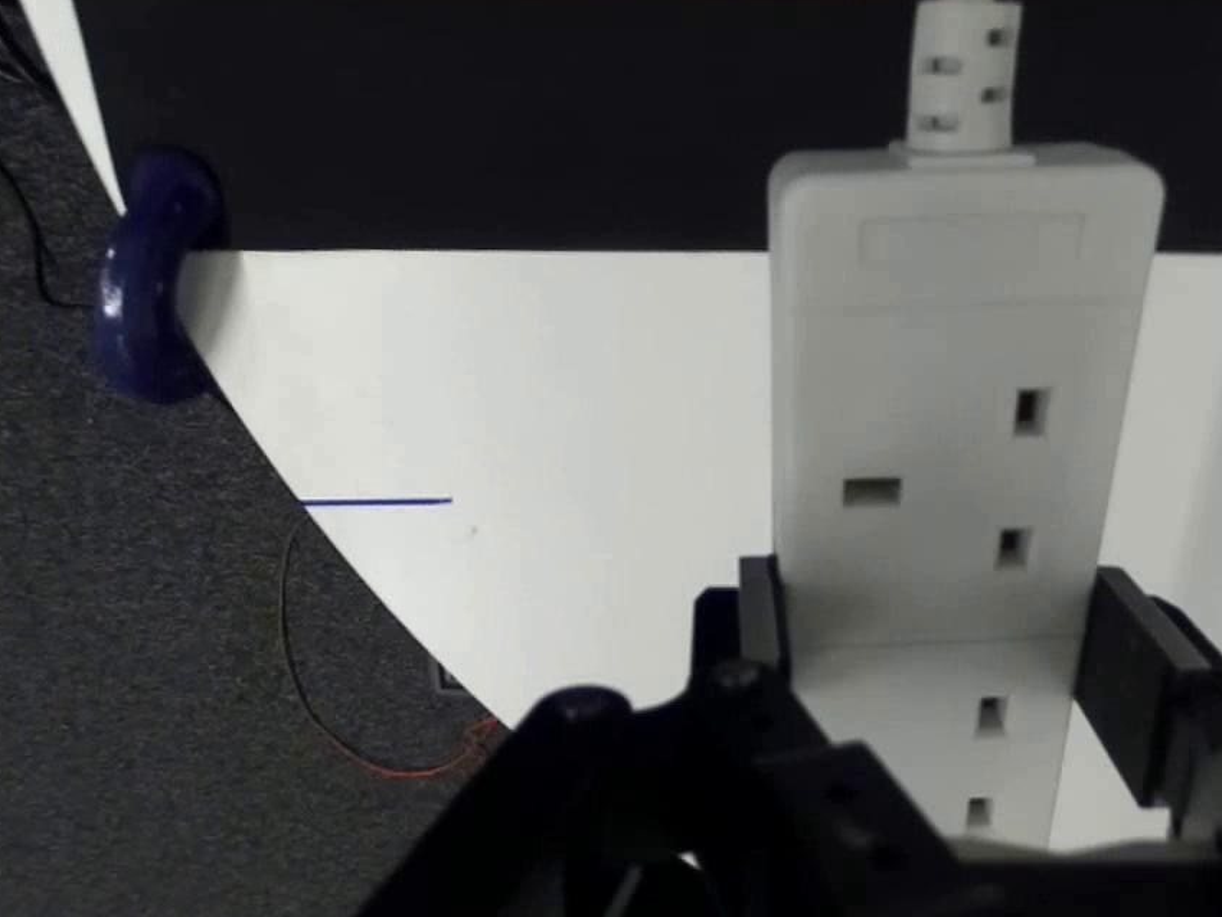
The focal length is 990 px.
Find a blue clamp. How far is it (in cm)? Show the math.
Location: (146, 355)
Edges: (150, 401), (163, 150)
Apparent size = sqrt((163 - 150)**2 + (401 - 150)**2) = 251 px
Real size ~ 9.1 cm
Distance = focal length * real size / apparent size = 990 * 9.1 / 251 = 35.9 cm
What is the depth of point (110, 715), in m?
1.423
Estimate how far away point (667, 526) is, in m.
0.412
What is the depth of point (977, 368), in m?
0.138
